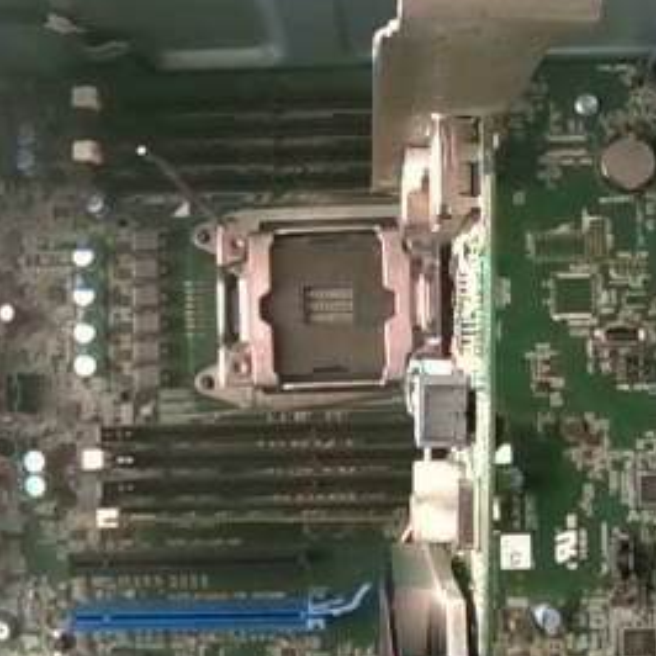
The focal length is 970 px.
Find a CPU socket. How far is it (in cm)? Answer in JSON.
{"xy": [329, 302], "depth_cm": 36.8}
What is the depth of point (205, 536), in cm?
37.0
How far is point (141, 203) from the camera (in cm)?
37.1
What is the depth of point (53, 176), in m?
0.372
